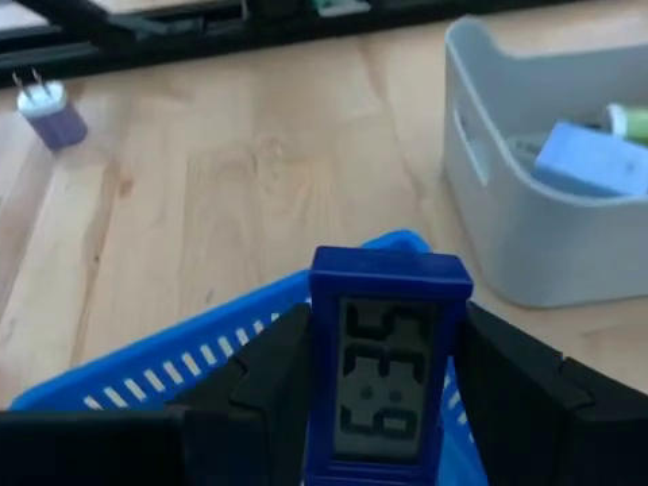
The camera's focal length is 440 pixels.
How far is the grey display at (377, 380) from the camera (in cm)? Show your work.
Real size ≈ 2.1 cm
Endpoints: (336, 377), (427, 384)
Size in pixels = √((427 - 336)² + (384 - 377)²) = 91 px
Depth = focal length × real size / size in pixels = 440 × 2.1 / 91 = 10.2 cm
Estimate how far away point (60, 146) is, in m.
0.316
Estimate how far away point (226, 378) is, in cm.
6.6
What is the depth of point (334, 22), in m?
0.381
